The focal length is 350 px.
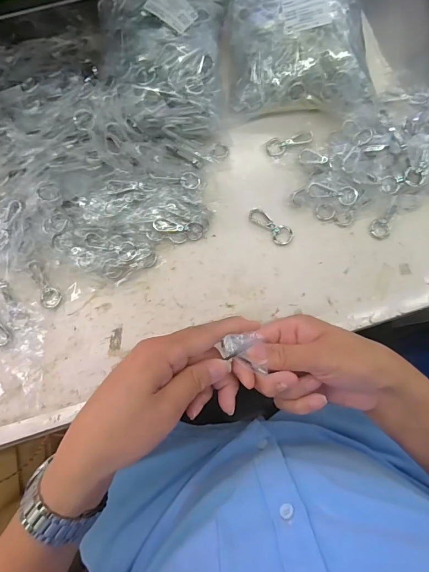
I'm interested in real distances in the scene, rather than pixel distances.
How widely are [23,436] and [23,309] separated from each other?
127 mm

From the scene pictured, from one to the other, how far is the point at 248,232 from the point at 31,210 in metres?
0.237

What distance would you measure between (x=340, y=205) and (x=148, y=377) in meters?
0.286

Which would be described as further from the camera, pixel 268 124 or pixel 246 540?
pixel 268 124

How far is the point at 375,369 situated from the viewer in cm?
28.6

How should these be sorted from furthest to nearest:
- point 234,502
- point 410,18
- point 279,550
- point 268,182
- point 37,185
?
point 410,18 > point 268,182 > point 37,185 > point 234,502 > point 279,550

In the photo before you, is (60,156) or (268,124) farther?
(268,124)

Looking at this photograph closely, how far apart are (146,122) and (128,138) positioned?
30 millimetres

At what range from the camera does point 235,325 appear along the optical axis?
304 millimetres

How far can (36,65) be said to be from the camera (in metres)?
0.419

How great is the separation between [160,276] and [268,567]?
270mm

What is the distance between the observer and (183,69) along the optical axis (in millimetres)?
366

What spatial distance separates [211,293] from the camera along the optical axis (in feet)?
1.268

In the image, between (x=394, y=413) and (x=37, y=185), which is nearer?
(x=394, y=413)

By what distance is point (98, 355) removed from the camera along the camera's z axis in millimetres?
372

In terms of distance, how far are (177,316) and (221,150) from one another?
0.211 meters

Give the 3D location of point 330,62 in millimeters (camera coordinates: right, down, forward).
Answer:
(129, -246, 370)

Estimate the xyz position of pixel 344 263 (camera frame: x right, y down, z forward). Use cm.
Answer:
(14.9, -2.6, 39.1)

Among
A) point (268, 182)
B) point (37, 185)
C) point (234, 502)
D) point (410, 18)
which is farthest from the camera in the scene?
point (410, 18)

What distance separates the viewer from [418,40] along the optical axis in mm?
762

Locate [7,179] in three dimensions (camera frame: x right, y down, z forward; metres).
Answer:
(-0.237, -0.124, 0.401)

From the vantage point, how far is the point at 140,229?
38.1cm

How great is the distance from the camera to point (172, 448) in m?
0.444
